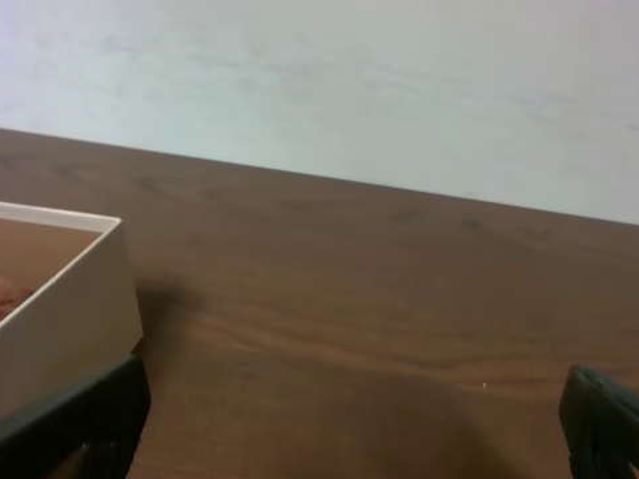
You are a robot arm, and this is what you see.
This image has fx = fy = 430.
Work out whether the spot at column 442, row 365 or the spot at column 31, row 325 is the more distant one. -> The spot at column 442, row 365
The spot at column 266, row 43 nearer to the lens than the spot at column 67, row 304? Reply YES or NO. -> NO
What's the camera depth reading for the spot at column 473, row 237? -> 50.3cm
